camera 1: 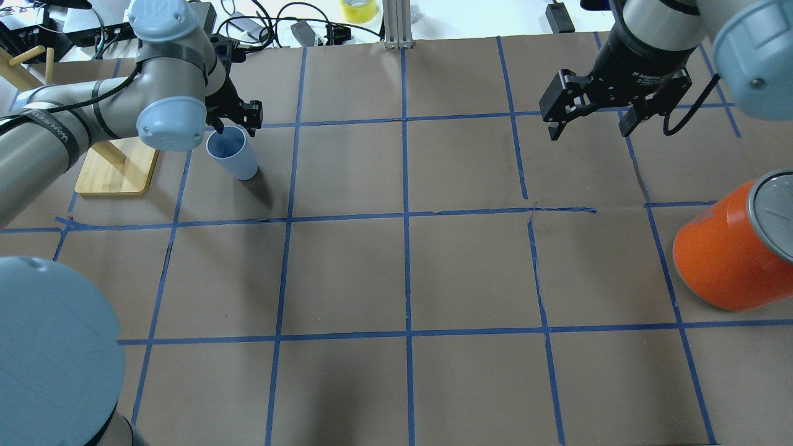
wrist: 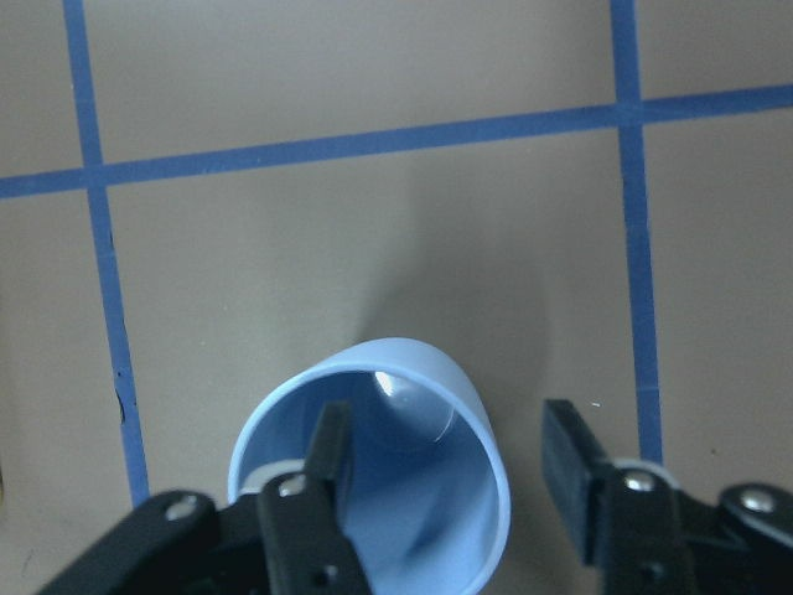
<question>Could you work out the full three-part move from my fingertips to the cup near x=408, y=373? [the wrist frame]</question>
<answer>1.1 cm to the left / 1.2 cm up / 1.8 cm forward.</answer>
